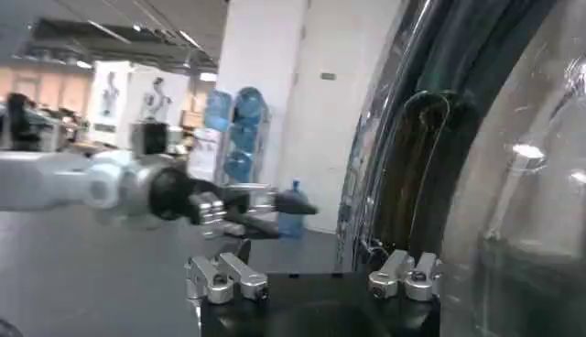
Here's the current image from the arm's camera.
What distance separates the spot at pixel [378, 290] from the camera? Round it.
0.14m
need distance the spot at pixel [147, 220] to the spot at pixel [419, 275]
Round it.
0.32m
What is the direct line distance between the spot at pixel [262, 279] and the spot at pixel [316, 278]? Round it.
0.03m
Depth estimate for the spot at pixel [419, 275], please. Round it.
0.14m
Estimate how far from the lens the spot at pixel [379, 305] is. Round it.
0.13m
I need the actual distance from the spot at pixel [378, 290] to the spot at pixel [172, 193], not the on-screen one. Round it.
0.27m
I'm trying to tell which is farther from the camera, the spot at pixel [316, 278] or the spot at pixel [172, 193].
the spot at pixel [172, 193]
